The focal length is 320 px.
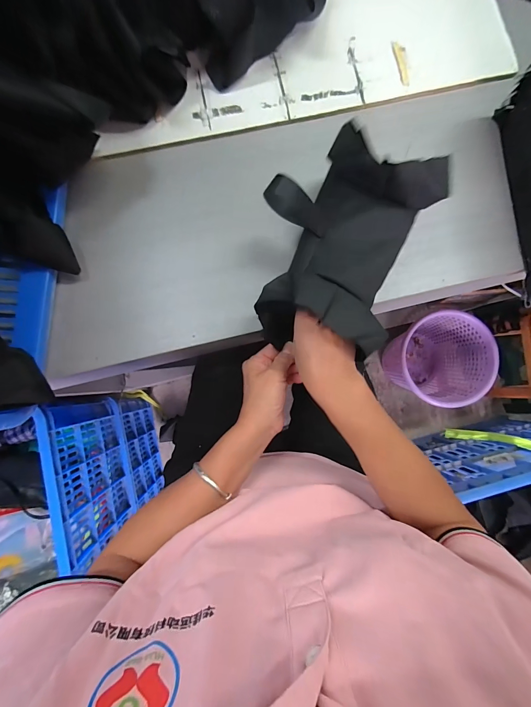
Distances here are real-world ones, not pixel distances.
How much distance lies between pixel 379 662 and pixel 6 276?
552mm

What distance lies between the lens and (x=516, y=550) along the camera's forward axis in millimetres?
1024

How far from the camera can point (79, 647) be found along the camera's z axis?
0.19 m

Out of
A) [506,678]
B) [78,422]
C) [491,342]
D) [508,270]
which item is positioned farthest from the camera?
[491,342]

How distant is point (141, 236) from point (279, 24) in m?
0.34

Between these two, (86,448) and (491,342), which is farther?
(491,342)

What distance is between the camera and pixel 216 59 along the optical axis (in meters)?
0.42

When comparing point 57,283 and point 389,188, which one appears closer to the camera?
point 389,188

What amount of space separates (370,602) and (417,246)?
43.1cm

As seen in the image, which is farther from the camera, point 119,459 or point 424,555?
point 119,459

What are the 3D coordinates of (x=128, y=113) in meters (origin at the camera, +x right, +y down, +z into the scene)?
(-0.183, -0.322, 0.423)

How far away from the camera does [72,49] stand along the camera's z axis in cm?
32.2

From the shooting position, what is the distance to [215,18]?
1.271 feet

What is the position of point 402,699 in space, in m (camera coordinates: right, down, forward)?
(0.070, 0.177, 0.162)

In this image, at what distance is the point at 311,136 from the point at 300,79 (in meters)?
0.09

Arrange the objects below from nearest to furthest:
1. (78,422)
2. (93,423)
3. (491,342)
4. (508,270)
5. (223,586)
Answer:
(223,586) < (508,270) < (78,422) < (93,423) < (491,342)

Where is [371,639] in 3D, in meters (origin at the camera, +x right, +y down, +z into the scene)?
(0.063, 0.171, 0.188)

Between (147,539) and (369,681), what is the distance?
9.87 inches

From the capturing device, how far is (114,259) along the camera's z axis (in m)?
0.44

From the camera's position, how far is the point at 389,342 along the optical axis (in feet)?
3.74

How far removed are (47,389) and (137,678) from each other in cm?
30.1

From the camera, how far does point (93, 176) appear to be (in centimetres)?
42.0

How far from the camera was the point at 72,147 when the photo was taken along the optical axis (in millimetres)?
362
